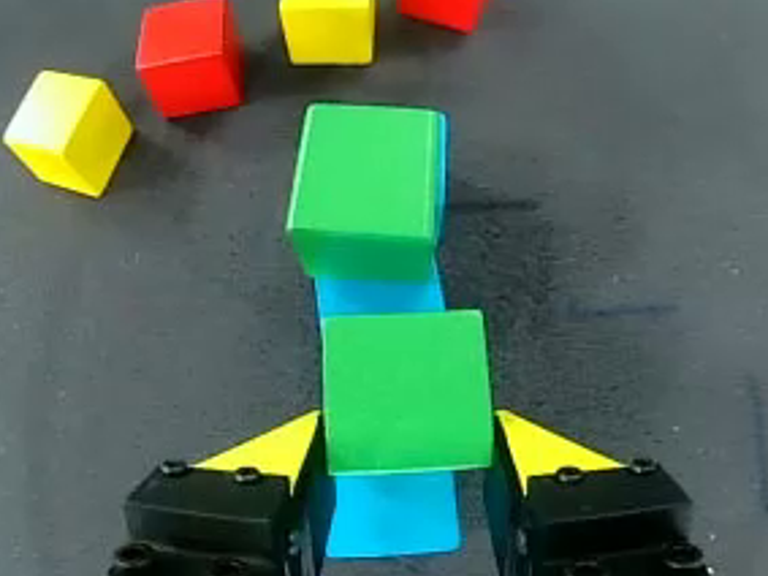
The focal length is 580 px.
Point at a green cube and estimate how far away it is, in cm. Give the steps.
Pixel: (402, 379)
Endpoints: (322, 396), (491, 388)
Size in pixels = sqrt((491 - 322)^2 + (396 - 388)^2) = 169 px
Real size: about 2.8 cm
Distance from the camera = focal length * real size / size in pixels = 580 * 2.8 / 169 = 9.6 cm
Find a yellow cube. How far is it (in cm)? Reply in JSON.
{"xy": [66, 134], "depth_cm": 15.2}
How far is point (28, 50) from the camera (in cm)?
20.4
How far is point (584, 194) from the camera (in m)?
0.183
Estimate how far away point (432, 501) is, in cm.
11.4
